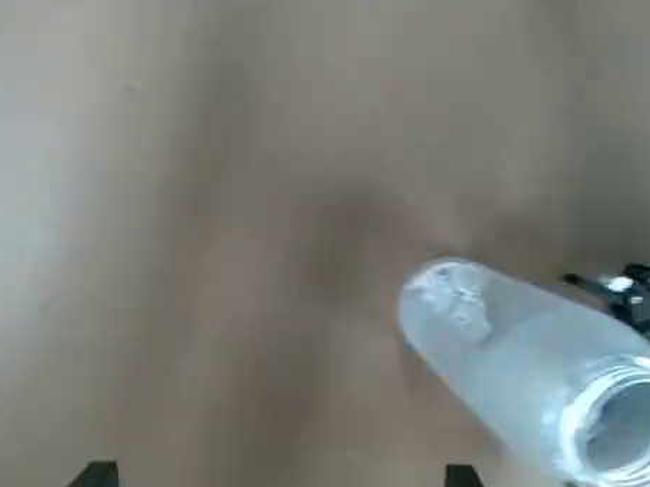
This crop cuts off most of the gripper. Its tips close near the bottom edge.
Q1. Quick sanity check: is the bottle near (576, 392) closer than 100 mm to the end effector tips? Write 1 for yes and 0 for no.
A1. 0

